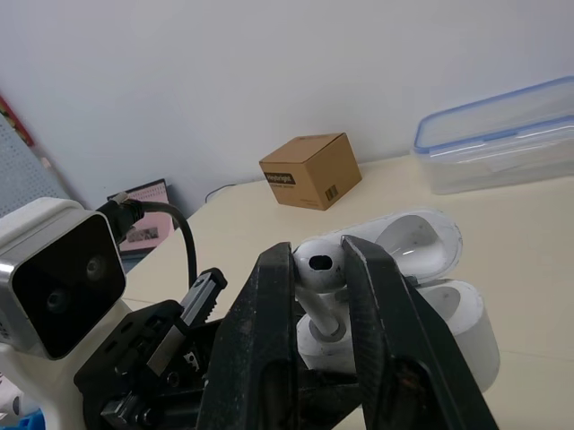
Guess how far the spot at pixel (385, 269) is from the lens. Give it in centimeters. I'd estimate 7.5 centimeters.
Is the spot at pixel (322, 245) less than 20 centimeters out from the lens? Yep.
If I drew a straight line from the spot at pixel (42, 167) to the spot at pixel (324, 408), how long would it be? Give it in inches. I'd say 57.3 inches.
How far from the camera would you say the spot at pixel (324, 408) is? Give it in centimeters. Estimated at 10.4 centimeters.
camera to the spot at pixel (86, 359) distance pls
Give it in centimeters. Roughly 13.0 centimeters.
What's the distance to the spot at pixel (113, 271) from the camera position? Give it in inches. That's 5.4 inches.
